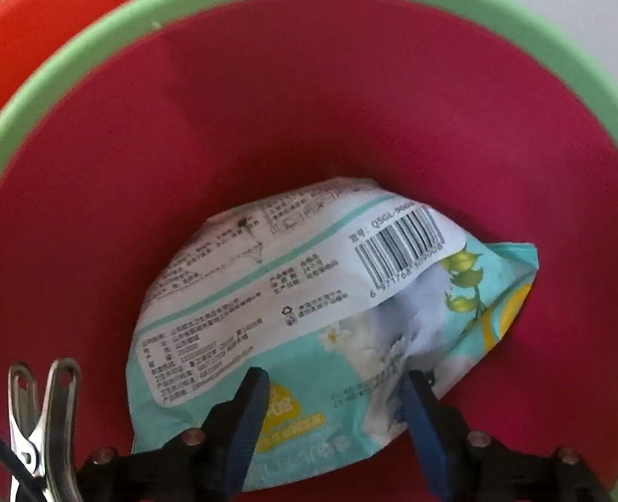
I need to know which of the red bin @ (398, 96) and the surface at (574, 216) is farther from the camera. Tell me briefly.
That's the red bin @ (398, 96).
Please give distance of the red bin @ (398, 96) from the surface at (424, 391). Answer in cm. Tell me briefly.
Approximately 11.4 centimeters.
From where the camera stands, is the surface at (455, 471) or the surface at (424, 391) closer? Tell me briefly.
Closer: the surface at (455, 471)
the camera and the surface at (288, 387) more than 5.6 centimeters apart? Return a boolean.
True
The surface at (116, 316) or the surface at (240, 391), which one's closer? Tell me briefly.
The surface at (240, 391), I think.
What is the depth value of the surface at (516, 108)? Answer in cm. Tell me briefly.
I'd estimate 8.7 centimeters.
how far is it the surface at (288, 387) to the surface at (516, 108)
Answer in cm. Tell me briefly.
Straight line: 13.4 centimeters.
